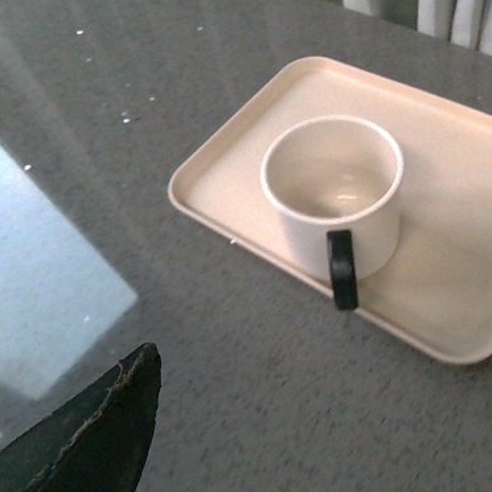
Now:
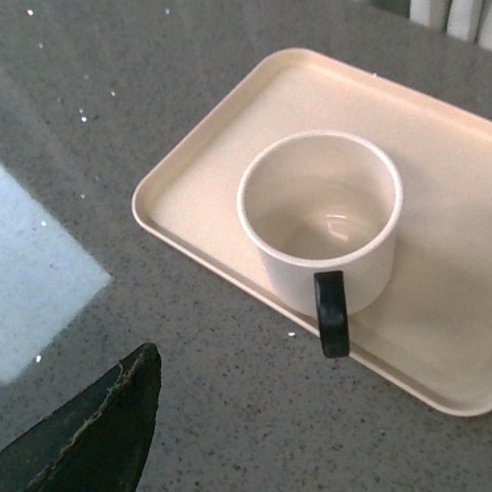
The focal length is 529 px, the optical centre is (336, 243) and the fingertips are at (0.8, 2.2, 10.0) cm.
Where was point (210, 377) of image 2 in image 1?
[236, 334]
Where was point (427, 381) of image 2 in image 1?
[429, 335]
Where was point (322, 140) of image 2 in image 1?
[335, 124]
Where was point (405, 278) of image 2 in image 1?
[409, 250]
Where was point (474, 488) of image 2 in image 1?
[469, 427]
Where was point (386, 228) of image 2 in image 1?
[390, 191]
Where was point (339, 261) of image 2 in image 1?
[348, 218]
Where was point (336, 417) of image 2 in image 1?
[347, 367]
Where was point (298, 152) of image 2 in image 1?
[314, 133]
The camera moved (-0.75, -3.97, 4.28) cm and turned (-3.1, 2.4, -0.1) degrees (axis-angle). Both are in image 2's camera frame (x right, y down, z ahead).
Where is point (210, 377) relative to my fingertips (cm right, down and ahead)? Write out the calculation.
Match in image 1: (236, 334)
Lens distortion: small
With the camera's turn undone = (236, 334) rotated by (3.1, -2.4, 0.1) degrees = (214, 305)
Shift in y = 305 − 377 = -72 px
Pixels from centre = 305 − 243 = 62 px
Depth = (focal length × move down − pixels from centre × move ahead) / shift = (529 × (-3.97) − 62 × 4.28) / (-72) = (-2100.13 − 265.36) / (-72) = -2365.49 / (-72) = 32.9 cm
Right of the camera = (x − centre x) × depth / focal length = (210 − 336) × 32.9 / 529 = -7.8 cm
Down from the camera = (y − centre y) × depth / focal length = (377 − 243) × 32.9 / 529 = 8.3 cm
Offset = (right, down, depth) − fingertips = (-7.8, 8.3, 32.9) − (0.8, 2.2, 10.0) = (-8.6, 6.1, 22.9) cm
Between the fingers? no
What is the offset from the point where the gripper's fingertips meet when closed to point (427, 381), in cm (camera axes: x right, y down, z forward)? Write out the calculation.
Match in image 1: (429, 335)
Lens distortion: small
With the camera's turn undone = (429, 335) rotated by (3.1, -2.4, 0.1) degrees = (406, 305)
Shift in y = 305 − 381 = -76 px
Pixels from centre = 305 − 243 = 62 px
Depth = (focal length × move down − pixels from centre × move ahead) / shift = (529 × (-3.97) − 62 × 4.28) / (-76) = (-2100.13 − 265.36) / (-76) = -2365.49 / (-76) = 31.1 cm
Right of the camera = (x − centre x) × depth / focal length = (427 − 336) × 31.1 / 529 = 5.3 cm
Down from the camera = (y − centre y) × depth / focal length = (381 − 243) × 31.1 / 529 = 8.1 cm
Offset = (right, down, depth) − fingertips = (5.3, 8.1, 31.1) − (0.8, 2.2, 10.0) = (4.5, 5.9, 21.1) cm
Between the fingers? no
